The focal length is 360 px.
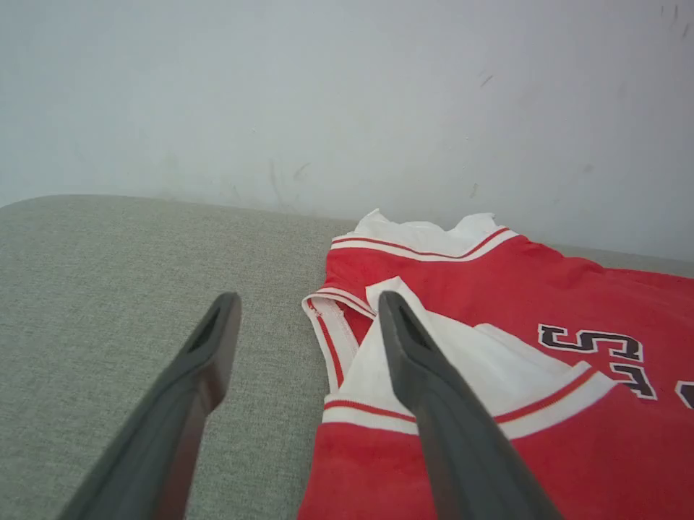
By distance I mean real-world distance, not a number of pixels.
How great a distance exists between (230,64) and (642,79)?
452mm

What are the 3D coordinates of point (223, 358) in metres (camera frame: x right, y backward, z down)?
(-0.029, -0.083, 0.023)

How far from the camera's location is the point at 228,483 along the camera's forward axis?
152 mm

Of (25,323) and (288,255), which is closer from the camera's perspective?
(25,323)

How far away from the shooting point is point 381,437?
0.155 meters

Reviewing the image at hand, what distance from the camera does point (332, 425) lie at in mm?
159

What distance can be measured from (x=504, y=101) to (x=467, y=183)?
0.106m

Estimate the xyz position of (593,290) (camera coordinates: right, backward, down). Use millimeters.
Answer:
(193, -291, 24)

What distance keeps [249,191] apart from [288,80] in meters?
0.164

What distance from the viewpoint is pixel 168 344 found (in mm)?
206

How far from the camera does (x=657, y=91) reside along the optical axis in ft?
1.279

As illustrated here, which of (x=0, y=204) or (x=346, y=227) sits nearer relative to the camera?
(x=346, y=227)

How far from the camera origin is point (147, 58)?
0.399 metres

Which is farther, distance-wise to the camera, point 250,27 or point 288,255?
point 250,27

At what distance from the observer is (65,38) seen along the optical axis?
387 mm

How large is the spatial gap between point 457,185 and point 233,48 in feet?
1.043

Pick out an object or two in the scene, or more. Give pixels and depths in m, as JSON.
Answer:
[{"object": "bare pale painted wall", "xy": [324, 93], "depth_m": 0.414}]

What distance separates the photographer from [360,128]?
438mm
